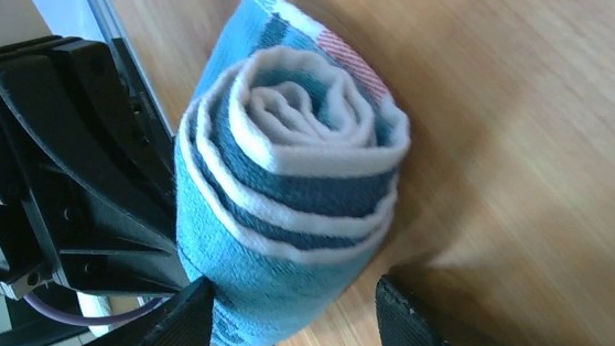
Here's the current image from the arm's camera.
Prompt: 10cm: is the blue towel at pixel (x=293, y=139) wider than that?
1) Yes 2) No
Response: 2

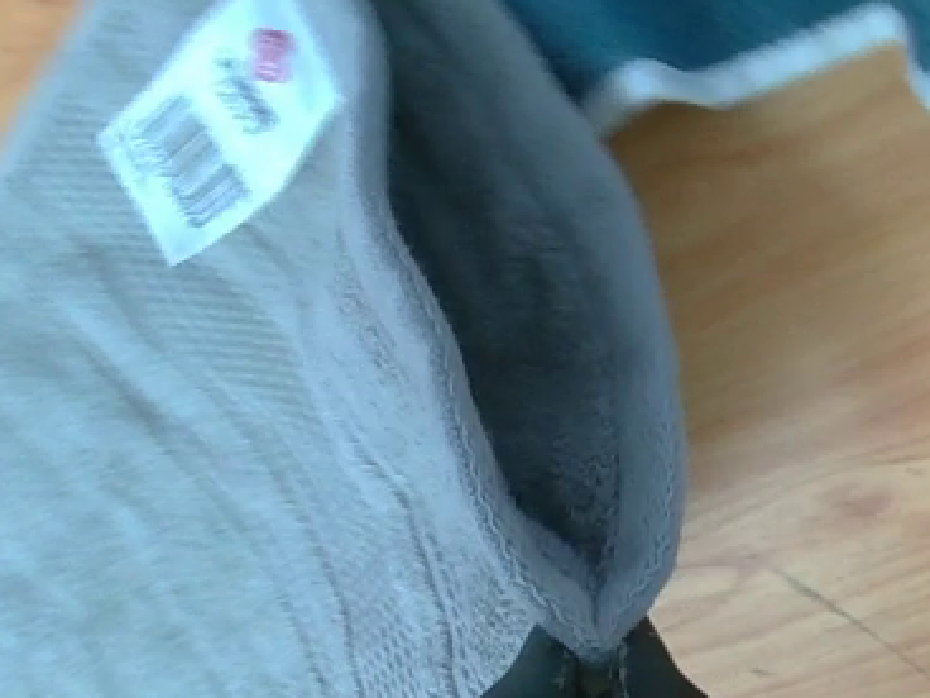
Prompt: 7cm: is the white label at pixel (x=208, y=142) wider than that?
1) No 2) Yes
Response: 1

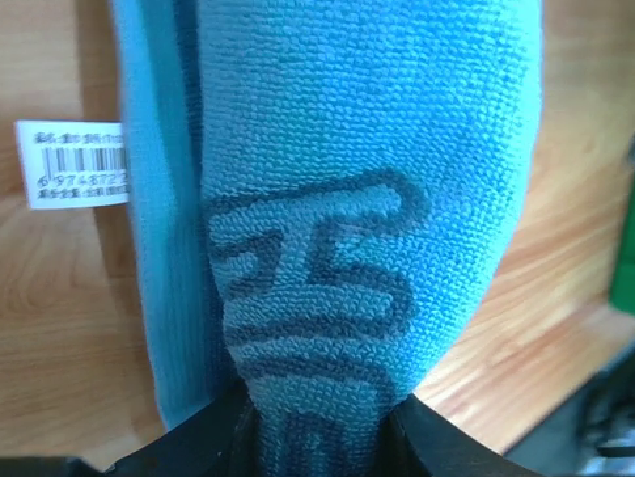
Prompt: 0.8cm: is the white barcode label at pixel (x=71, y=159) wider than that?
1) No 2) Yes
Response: 2

